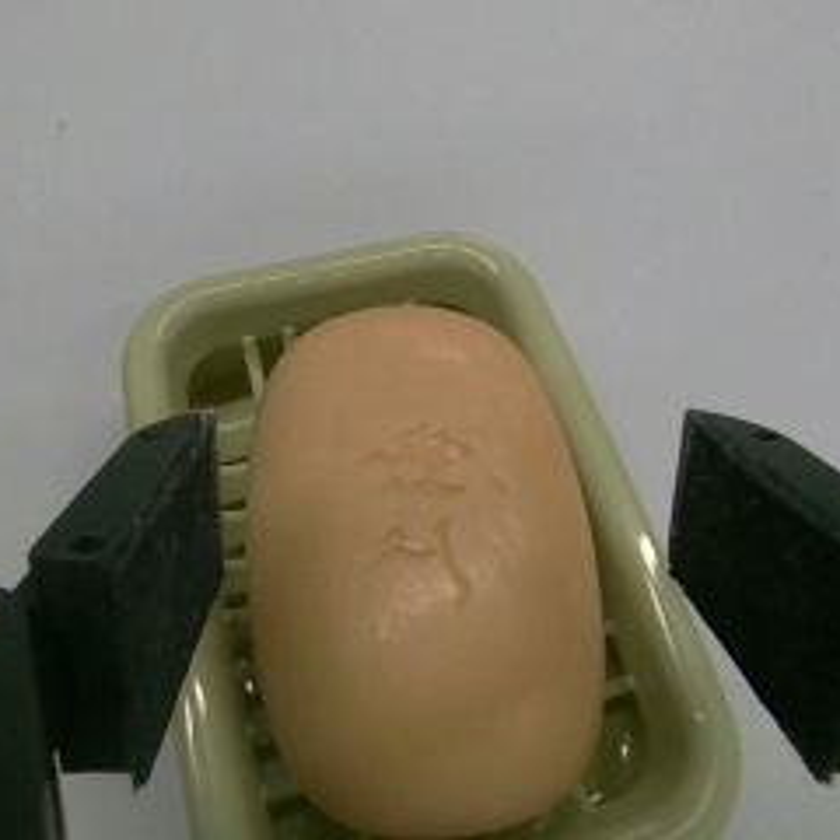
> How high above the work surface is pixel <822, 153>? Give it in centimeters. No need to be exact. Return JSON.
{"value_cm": 0}
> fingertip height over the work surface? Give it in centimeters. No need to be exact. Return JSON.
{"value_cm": 5}
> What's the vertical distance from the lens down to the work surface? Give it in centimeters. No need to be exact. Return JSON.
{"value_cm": 16}
